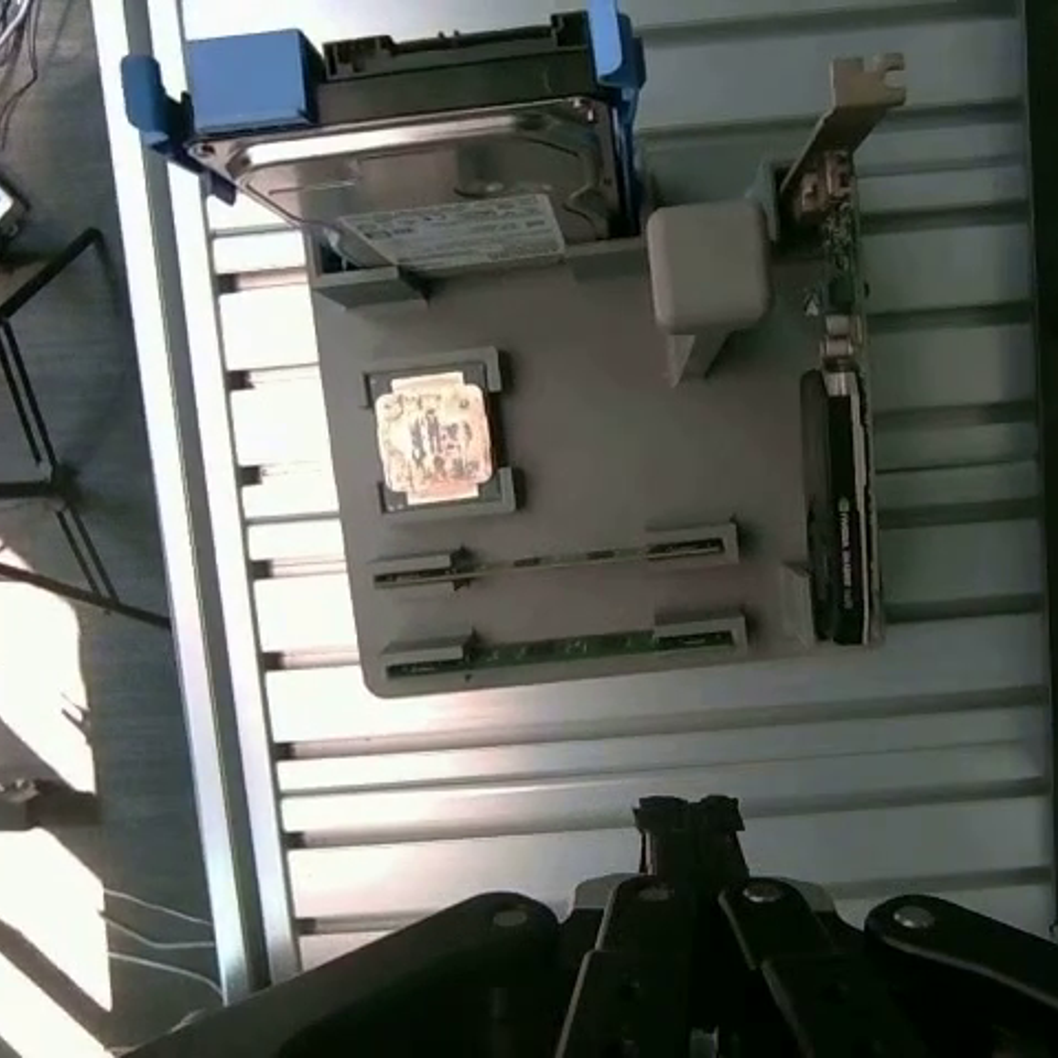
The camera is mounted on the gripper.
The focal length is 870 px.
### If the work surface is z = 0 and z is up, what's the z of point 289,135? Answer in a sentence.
It's 155 mm up.

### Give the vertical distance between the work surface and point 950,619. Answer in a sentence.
It's 0 mm up.

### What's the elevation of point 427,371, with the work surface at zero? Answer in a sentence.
It's 21 mm up.

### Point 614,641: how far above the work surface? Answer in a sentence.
Its height is 15 mm.

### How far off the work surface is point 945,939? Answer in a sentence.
Its height is 271 mm.

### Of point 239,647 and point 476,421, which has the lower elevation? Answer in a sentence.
Point 239,647 is lower.

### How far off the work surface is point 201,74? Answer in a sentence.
It's 161 mm up.

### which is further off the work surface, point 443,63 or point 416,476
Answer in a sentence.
It's point 443,63.

